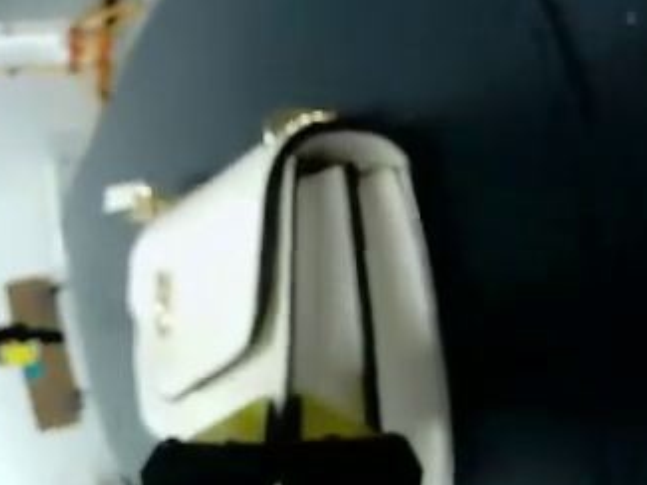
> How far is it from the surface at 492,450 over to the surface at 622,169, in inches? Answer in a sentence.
The surface at 492,450 and the surface at 622,169 sit about 3.9 in from each other.
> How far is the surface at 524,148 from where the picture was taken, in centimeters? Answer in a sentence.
From the lens, the surface at 524,148 is about 11.1 cm away.
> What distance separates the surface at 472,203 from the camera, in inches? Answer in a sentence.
The range from the camera to the surface at 472,203 is 5.0 in.
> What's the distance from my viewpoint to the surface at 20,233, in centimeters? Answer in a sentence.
The range from the camera to the surface at 20,233 is 225.2 cm.
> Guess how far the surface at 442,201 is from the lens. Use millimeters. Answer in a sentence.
The depth of the surface at 442,201 is 136 mm.
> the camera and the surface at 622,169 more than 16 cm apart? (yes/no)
no
